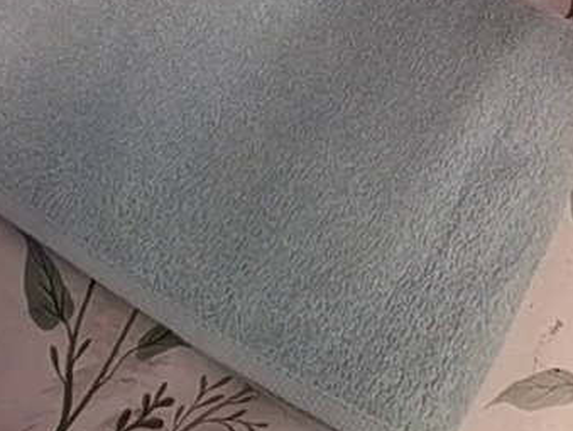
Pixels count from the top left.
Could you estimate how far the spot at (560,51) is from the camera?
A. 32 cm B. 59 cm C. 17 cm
C.

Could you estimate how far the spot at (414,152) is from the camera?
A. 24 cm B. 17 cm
B.

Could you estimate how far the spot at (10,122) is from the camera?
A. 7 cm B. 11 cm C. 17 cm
C.

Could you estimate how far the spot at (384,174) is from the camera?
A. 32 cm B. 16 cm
B.

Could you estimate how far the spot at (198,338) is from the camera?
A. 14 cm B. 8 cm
A.

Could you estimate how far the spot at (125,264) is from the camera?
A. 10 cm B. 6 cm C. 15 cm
C.

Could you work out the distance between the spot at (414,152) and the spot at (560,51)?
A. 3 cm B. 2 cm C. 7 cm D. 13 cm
C.

